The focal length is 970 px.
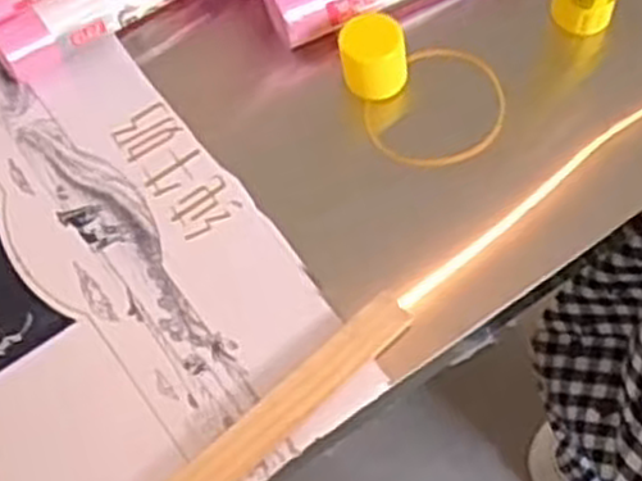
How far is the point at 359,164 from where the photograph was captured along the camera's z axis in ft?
1.579

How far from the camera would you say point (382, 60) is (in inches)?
17.60

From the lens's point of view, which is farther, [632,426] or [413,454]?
[413,454]

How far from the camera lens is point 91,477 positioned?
0.386 m

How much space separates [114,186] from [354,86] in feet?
0.389

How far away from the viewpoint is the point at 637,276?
485 millimetres

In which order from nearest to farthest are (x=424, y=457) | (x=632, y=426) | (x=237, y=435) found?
(x=237, y=435) < (x=632, y=426) < (x=424, y=457)

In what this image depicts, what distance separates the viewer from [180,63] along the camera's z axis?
482 millimetres

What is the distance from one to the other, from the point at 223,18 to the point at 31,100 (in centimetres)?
10.1

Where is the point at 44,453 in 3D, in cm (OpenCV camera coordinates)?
(-10.9, 8.4, 39.2)

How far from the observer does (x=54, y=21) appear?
1.483ft

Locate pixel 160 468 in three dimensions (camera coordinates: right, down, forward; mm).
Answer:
(-62, 89, 385)

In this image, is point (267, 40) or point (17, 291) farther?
point (267, 40)

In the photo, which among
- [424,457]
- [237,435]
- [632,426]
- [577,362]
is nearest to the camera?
[237,435]

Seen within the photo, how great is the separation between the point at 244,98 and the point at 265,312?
0.406 ft

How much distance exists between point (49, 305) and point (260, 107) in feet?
0.461

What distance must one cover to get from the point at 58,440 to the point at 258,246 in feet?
0.368

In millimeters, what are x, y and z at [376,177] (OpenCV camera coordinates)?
(28, -31, 482)

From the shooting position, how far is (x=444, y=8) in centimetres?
48.5

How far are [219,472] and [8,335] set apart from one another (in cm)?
10.9

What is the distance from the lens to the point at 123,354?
40.8 centimetres

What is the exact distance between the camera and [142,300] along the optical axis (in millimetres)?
418

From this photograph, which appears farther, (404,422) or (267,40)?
(404,422)
